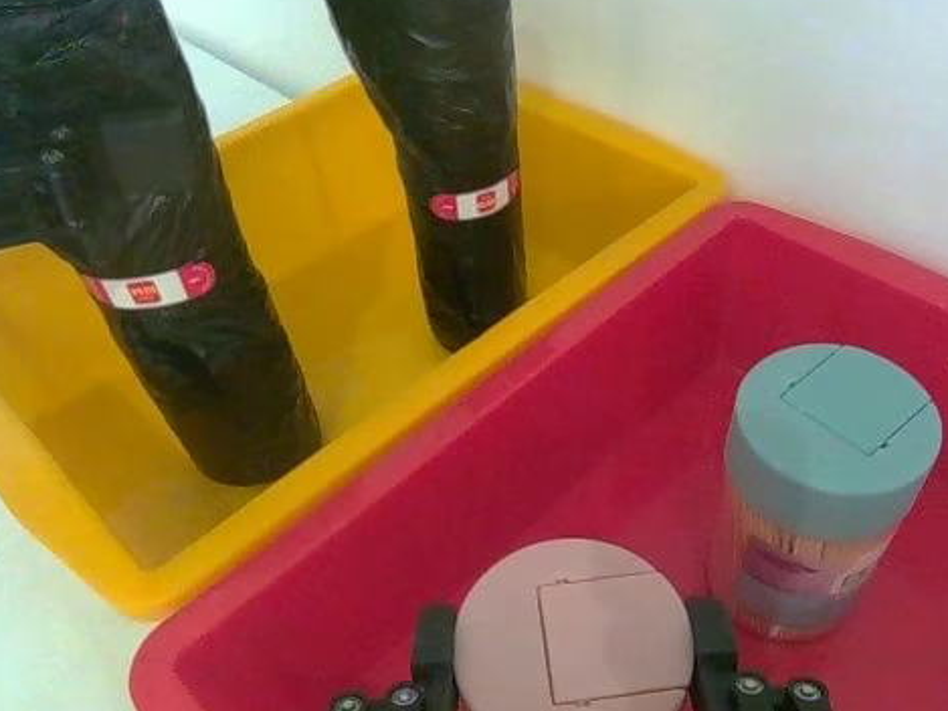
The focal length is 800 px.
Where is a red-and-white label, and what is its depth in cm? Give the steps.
Location: (482, 202)
Opposite edges: (435, 214), (518, 189)
Apparent size = sqrt((518 - 435)^2 + (214 - 189)^2) = 87 px
Real size ≈ 3.1 cm
Distance from the camera = focal length * real size / apparent size = 800 * 3.1 / 87 = 28.5 cm
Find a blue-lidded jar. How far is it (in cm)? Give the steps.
Location: (835, 433)
Opposite edges: (726, 447), (894, 531)
Apparent size = sqrt((894 - 726)^2 + (531 - 447)^2) = 188 px
Real size ≈ 4.5 cm
Distance from the camera = focal length * real size / apparent size = 800 * 4.5 / 188 = 19.1 cm
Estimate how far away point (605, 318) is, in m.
0.243
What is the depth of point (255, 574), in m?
0.190
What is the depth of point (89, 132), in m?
0.184
